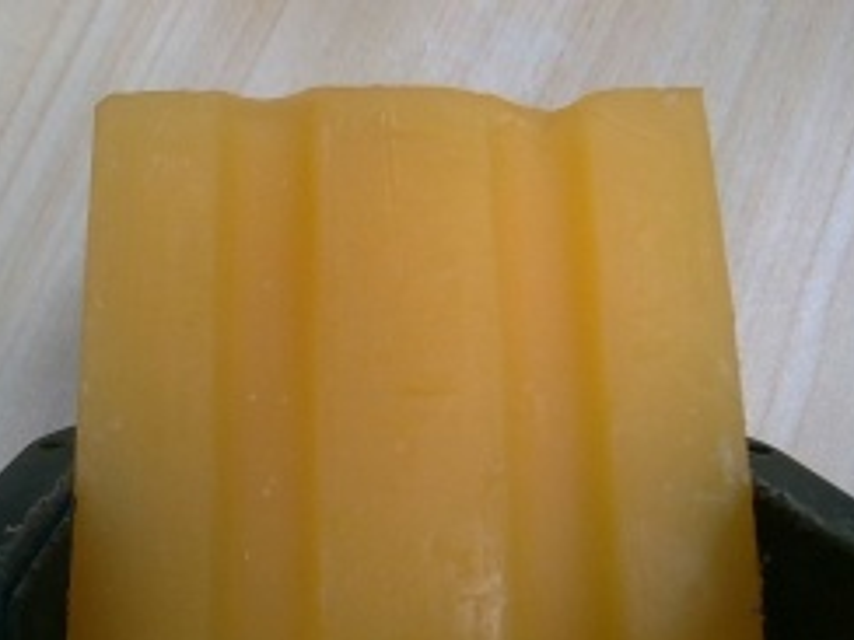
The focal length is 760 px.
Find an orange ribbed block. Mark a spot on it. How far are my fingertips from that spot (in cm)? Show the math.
Where the fingertips would meet: pixel (394, 463), depth ≈ 11.2 cm
Orange ribbed block: pixel (407, 473), depth ≈ 7.6 cm
Ahead = object depth - fingertip depth = 7.6 - 11.2 = -3.6 cm
Right of the fingertips ≈ -0.2 cm
Down from the fingertips ≈ -0.1 cm
Total distance = √(ahead² + right² + down²) = √((-3.6)² + (-0.2)² + (-0.1)²) = 3.6 cm
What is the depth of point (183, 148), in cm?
8.3
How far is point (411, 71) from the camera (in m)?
0.139
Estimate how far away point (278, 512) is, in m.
0.076
